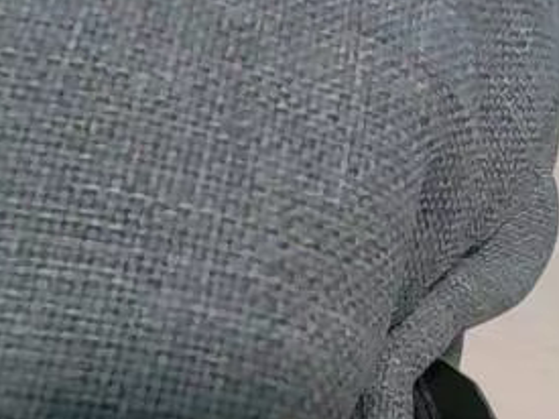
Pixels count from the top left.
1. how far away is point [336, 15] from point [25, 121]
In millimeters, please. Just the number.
29
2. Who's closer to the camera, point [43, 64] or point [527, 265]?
point [43, 64]
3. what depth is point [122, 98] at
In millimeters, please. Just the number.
67
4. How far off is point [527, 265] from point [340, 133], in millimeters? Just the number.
57
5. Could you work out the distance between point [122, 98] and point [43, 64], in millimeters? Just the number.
7
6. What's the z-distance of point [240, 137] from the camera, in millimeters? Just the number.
67
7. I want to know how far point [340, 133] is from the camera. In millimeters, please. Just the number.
70
